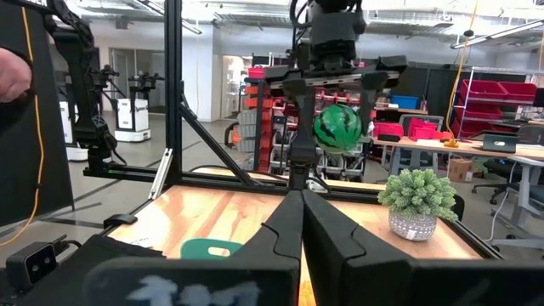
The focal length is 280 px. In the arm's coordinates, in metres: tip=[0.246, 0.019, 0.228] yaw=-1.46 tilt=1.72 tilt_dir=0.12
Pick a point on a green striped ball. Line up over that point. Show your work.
Green striped ball: pixel (337, 123)
Spot straight below the gripper: below the image
Offset right in the image ≈ 0.064 m
Offset up in the image ≈ 0.219 m
Image right, in the arm's axes = (cos(yaw), sin(yaw)) = (cos(-1.46), sin(-1.46)) = (0.111, -0.994)
Image up, in the arm's axes = (-sin(yaw), cos(yaw)) = (0.994, 0.111)
Move = offset right × image right + offset up × image up = 0.064 × (0.111, -0.994) + 0.219 × (0.994, 0.111) = (0.225, -0.039) m
Target = tip + move = (0.246, 0.019) + (0.225, -0.039) = (0.471, -0.020) m
Distance to move = √(0.225² + (-0.039)²) = 0.228 m
Already lined up (within 0.02 m)? 0.228 ≥ 0.02, so no
